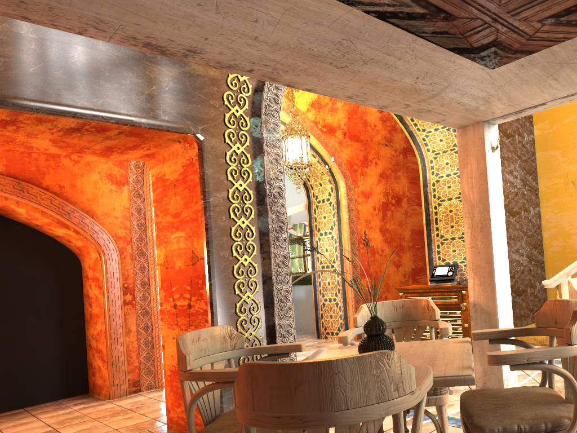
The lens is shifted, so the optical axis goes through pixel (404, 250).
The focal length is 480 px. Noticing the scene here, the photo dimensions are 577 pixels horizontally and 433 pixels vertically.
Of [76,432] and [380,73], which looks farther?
[76,432]

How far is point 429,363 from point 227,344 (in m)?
1.37

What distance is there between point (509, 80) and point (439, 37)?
0.75 meters

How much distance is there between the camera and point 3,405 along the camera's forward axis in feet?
20.2

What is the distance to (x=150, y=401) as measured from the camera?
238 inches

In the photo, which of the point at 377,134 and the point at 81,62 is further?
the point at 377,134

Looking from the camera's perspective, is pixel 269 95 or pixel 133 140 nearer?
pixel 133 140

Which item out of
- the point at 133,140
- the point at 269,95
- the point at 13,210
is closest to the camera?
the point at 133,140

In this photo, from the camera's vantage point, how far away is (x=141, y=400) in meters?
6.12

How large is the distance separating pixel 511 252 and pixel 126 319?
5.83 m

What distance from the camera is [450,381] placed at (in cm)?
209

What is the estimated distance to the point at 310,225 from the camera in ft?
33.7

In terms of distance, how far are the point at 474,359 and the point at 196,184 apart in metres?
2.85

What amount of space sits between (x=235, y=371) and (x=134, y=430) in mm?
3409

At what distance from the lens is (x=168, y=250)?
4.69 metres

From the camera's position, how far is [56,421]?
216 inches

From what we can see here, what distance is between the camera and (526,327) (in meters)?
2.85

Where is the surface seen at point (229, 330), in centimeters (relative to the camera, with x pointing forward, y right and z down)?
(300, -109, 50)

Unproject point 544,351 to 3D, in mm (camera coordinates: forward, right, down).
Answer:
(2179, 645, 456)

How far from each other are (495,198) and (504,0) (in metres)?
1.73

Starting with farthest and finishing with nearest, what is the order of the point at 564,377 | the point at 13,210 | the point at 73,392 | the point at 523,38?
the point at 73,392 > the point at 13,210 > the point at 523,38 > the point at 564,377

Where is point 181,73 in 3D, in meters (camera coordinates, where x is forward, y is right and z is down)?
(4.10, -1.93, -1.51)

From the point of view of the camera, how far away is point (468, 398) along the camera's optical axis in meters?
2.67
